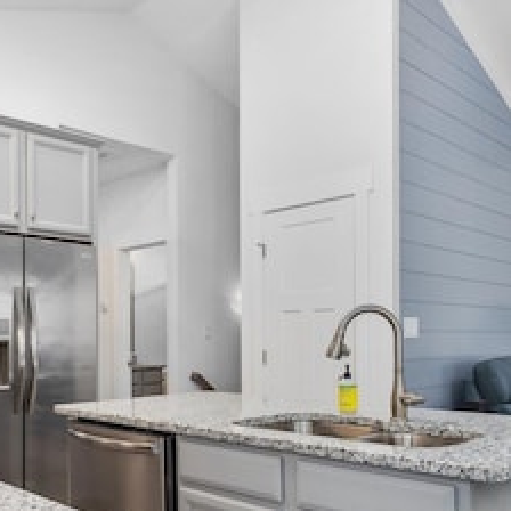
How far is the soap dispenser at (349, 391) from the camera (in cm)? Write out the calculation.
Opposite edges: (347, 362), (347, 416)
Actual size ≈ 18.6 cm
Size in the image = 416 - 362 = 54 px
Focal length ≈ 650 px
Distance from the camera = focal length × actual size / size in the image = 650 × 18.6 / 54 = 223.9 cm
